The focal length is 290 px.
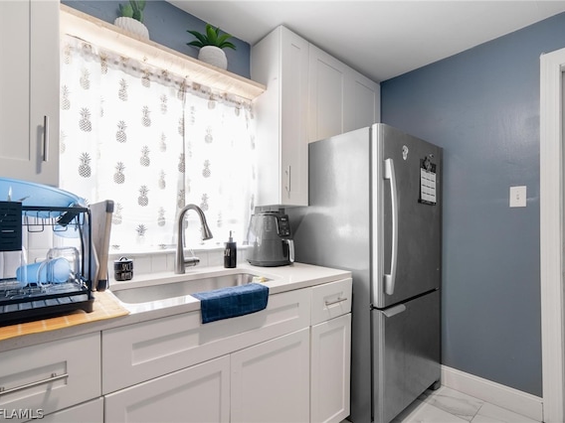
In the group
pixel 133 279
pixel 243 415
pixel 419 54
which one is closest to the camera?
pixel 243 415

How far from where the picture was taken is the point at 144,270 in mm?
1596

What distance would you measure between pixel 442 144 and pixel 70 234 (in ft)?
7.89

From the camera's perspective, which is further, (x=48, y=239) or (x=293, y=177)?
(x=293, y=177)

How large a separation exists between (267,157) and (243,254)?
0.68 meters

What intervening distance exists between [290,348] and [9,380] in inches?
38.4

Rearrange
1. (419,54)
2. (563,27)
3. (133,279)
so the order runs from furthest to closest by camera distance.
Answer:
(419,54)
(563,27)
(133,279)

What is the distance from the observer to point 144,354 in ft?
3.20

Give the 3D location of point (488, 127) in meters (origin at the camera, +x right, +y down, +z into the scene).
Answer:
(1.43, -0.58, 1.99)

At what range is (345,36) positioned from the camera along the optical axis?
1993mm

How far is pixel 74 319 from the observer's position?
87 centimetres

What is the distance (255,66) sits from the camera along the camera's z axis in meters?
2.08

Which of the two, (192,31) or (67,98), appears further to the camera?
(192,31)

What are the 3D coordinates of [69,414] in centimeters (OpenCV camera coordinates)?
(-59, 57, 84)

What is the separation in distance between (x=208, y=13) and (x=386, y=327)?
6.93 ft

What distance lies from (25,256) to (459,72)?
2805 millimetres

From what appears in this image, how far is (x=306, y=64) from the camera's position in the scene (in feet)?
6.65

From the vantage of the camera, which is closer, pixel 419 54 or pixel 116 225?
pixel 116 225

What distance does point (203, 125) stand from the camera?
1856 millimetres

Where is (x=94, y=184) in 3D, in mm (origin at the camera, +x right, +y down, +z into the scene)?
(-912, -132, 1457)

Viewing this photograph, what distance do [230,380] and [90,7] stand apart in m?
1.85

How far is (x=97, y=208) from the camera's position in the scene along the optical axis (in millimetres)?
1342

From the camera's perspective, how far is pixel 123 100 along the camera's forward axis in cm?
157
